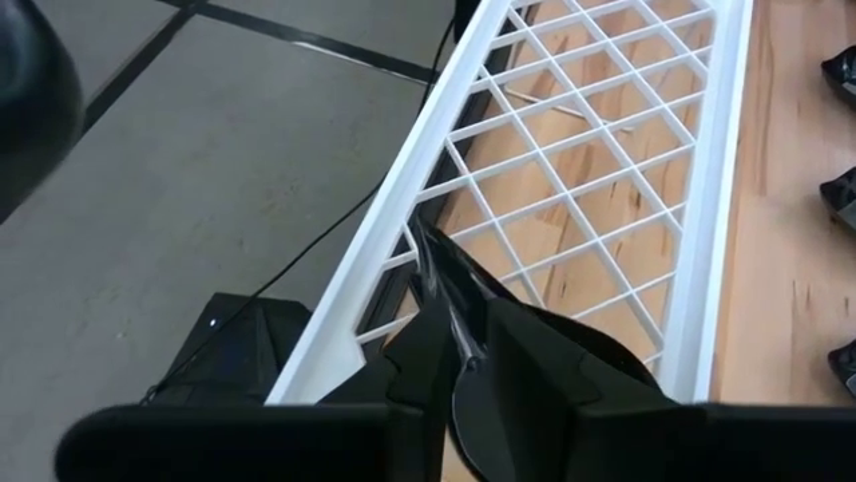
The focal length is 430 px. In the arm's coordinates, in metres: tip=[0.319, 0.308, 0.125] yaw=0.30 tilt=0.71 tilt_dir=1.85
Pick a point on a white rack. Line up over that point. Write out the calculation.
White rack: pixel (325, 360)
Going straight down, the gripper lands at: (442, 375)
Gap right in the image ~ -0.047 m
Gap up in the image ~ -0.004 m
Image right, in the arm's axes = (cos(yaw), sin(yaw)) = (cos(0.30), sin(0.30)) = (0.955, 0.296)
Image up, in the arm's axes = (-sin(yaw), cos(yaw)) = (-0.296, 0.955)
Move = gap right * image right + gap up * image up = -0.047 * (0.955, 0.296) + (-0.004) * (-0.296, 0.955) = (-0.044, -0.018) m
New position = tip + move = (0.319, 0.308) + (-0.044, -0.018) = (0.275, 0.290) m
Distance to move = sqrt((-0.044)**2 + (-0.018)**2) = 0.048 m
Already lined up (within 0.02 m)? 0.048 >= 0.02, so no
